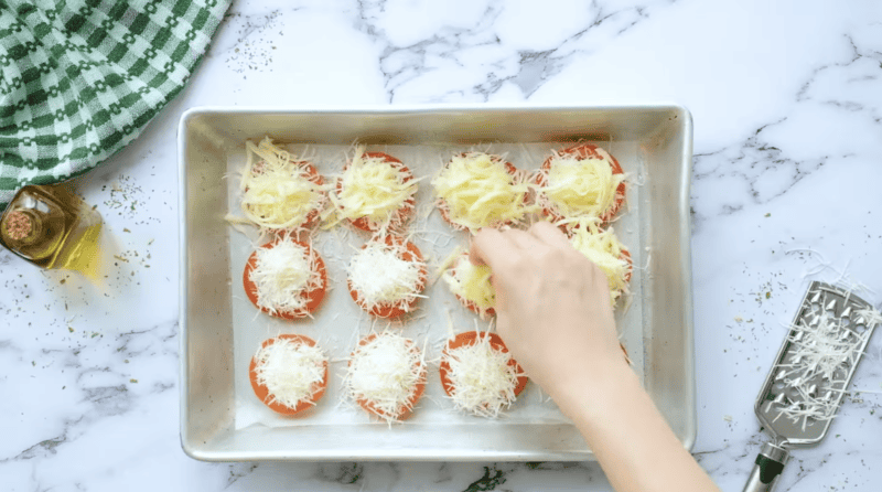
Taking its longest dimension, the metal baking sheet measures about 35.0 centimetres.
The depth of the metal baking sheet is 66.3 centimetres.
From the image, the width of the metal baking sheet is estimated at 24.3 centimetres.
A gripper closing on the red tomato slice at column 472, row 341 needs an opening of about 5.3 centimetres.
